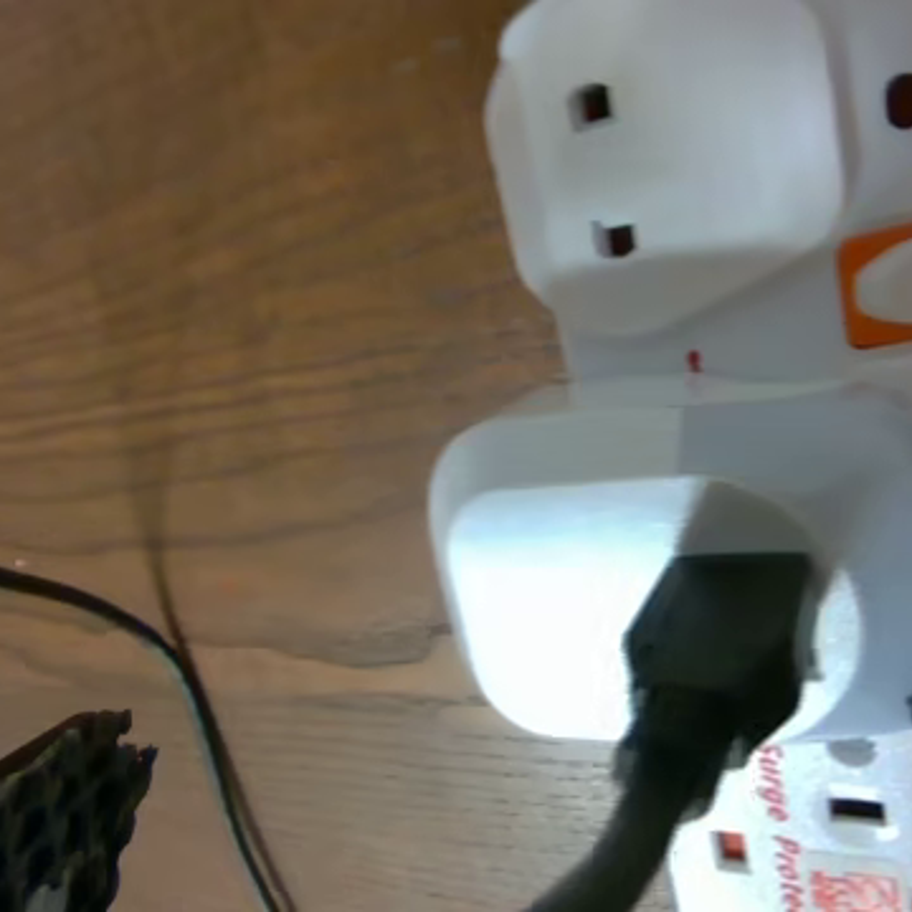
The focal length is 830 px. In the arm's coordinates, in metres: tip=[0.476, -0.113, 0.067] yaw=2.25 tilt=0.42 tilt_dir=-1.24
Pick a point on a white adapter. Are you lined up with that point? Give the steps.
White adapter: at (568, 589)
Where the gripper would land: (557, 674)
Gap right in the picture ~ 0.002 m
Gap up in the picture ~ 0.014 m
Picture right, in the arm's axes = (cos(yaw), sin(yaw)) = (cos(2.25), sin(2.25)) = (-0.628, 0.778)
Picture up, in the arm's axes = (-sin(yaw), cos(yaw)) = (-0.778, -0.628)
Move = gap right * picture right + gap up * picture up = 0.002 * (-0.628, 0.778) + 0.014 * (-0.778, -0.628) = (-0.012, -0.007) m
Target = tip + move = (0.476, -0.113) + (-0.012, -0.007) = (0.464, -0.120) m
Length of the move = sqrt((-0.012)**2 + (-0.007)**2) = 0.014 m
Lined up (within 0.02 m)? 0.014 < 0.02, so yes
